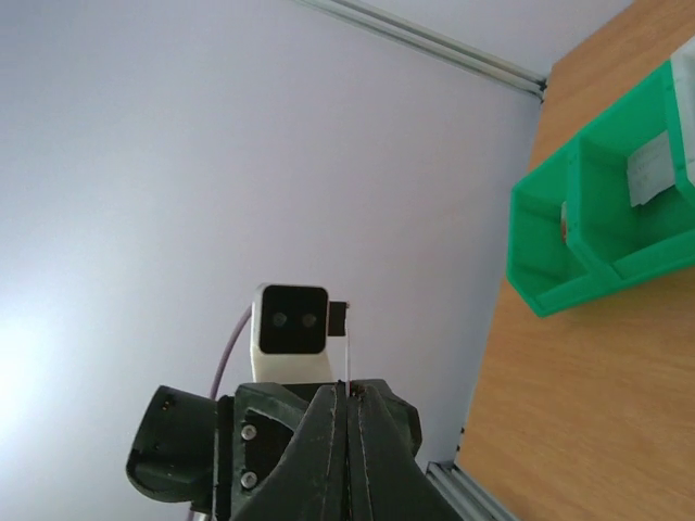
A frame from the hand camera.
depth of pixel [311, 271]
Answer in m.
Depth: 0.722 meters.
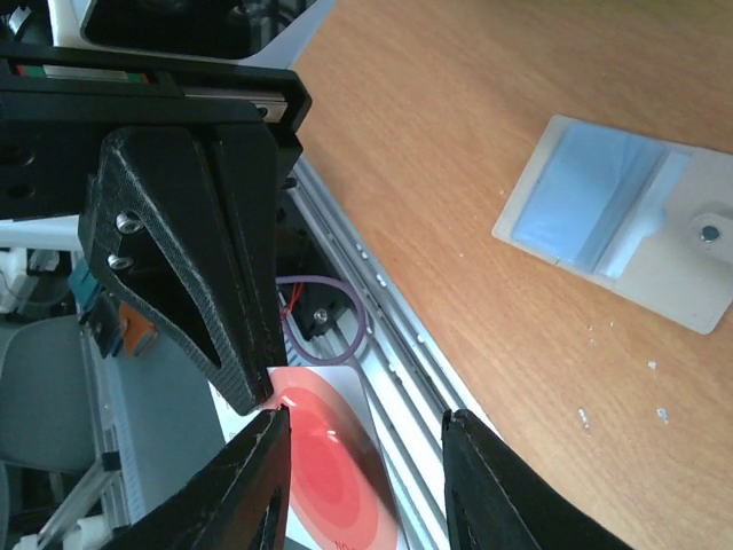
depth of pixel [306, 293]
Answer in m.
Depth: 0.476 meters.
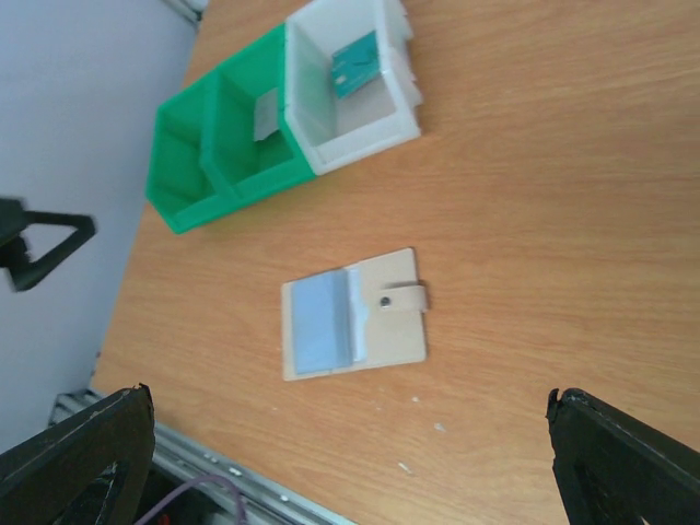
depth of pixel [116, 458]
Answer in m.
Depth: 0.081 meters.
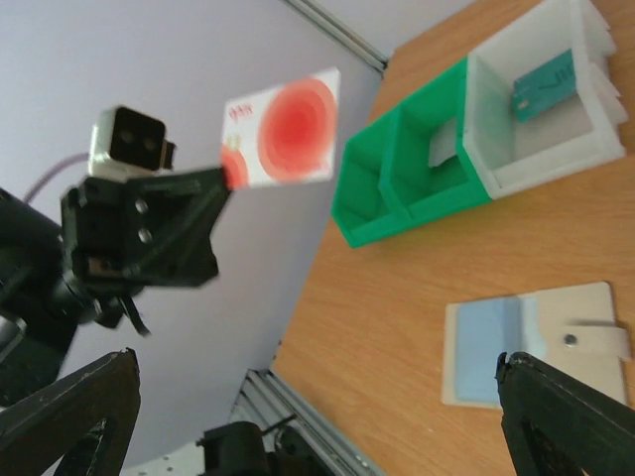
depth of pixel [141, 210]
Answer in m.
Depth: 0.248 meters.
